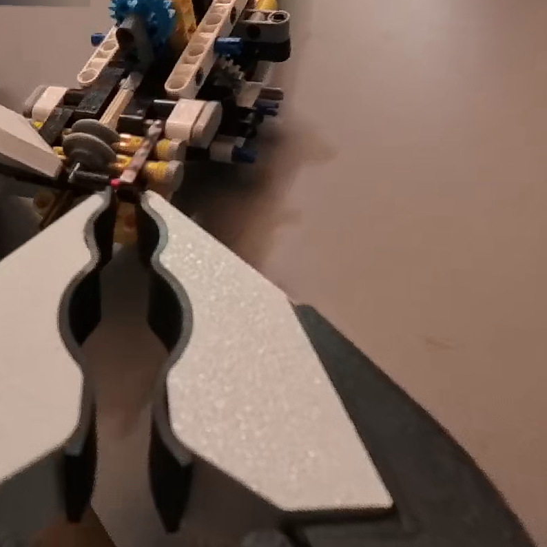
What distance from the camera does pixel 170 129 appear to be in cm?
15.3

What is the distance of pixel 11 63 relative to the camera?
26.7 cm

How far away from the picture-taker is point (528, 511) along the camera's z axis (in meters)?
0.146

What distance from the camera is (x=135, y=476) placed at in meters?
0.152

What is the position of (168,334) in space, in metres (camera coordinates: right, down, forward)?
(-0.021, 0.011, 0.103)

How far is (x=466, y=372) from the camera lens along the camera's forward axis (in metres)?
0.163

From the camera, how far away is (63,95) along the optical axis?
16.4cm

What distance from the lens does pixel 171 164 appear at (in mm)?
147

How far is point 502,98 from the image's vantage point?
0.215 meters

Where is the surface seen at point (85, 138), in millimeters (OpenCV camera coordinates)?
(-53, -37, 143)

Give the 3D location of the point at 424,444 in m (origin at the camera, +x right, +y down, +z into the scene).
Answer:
(0.017, 0.021, 0.080)

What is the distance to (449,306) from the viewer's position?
0.174 meters
